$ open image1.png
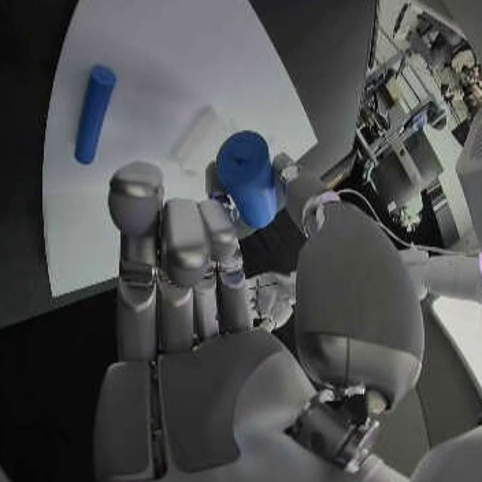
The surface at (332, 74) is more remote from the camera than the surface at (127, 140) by 5.4 cm.
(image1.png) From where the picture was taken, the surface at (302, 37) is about 11.4 cm away.
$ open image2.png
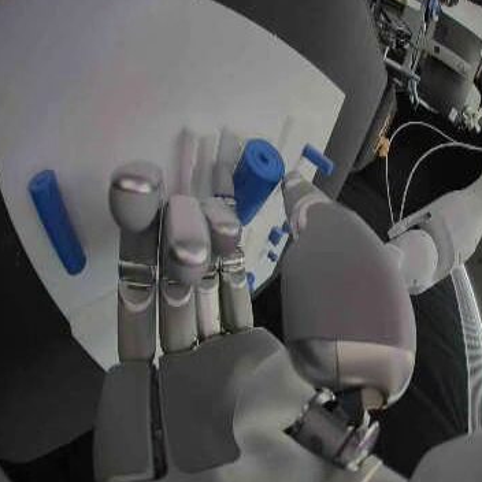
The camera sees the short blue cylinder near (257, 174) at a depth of 12.2 cm.
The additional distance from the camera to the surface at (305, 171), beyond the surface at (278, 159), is 13.5 cm.
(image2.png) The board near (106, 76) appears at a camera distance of 6.0 cm.
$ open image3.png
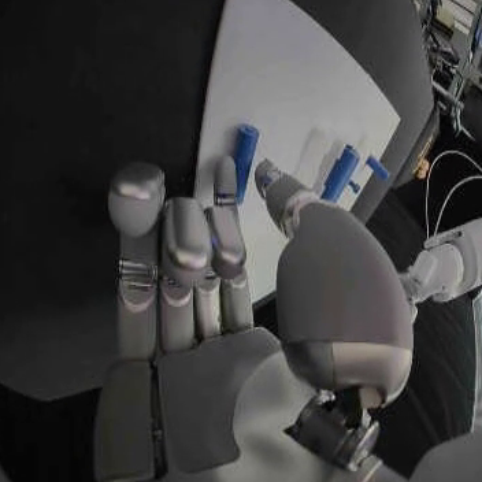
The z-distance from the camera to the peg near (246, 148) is 11.5 cm.
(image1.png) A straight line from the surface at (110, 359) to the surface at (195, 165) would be 40.2 cm long.
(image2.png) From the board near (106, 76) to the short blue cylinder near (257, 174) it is 10.1 cm.
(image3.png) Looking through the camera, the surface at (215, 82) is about 9.0 cm away.
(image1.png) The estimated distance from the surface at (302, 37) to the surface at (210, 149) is 12.7 cm.
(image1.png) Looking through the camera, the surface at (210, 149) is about 18.3 cm away.
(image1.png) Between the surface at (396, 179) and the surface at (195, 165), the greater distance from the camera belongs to the surface at (396, 179).
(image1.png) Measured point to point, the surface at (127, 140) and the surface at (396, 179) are 146.5 cm apart.
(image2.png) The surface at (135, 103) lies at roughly 7.8 cm from the camera.
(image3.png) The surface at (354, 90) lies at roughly 14.0 cm from the camera.
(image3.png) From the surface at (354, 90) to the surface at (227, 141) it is 14.1 cm.
